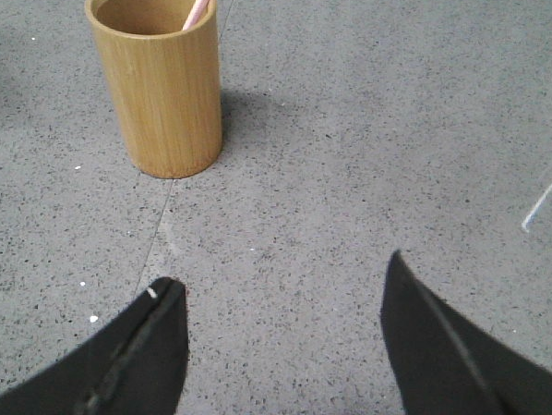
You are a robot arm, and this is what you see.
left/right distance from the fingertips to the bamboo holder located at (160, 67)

7.5 centimeters to the left, approximately.

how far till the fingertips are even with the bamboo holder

That'd be 19.3 centimeters.

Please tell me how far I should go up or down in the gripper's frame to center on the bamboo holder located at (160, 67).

Move the gripper 3.8 centimeters up.

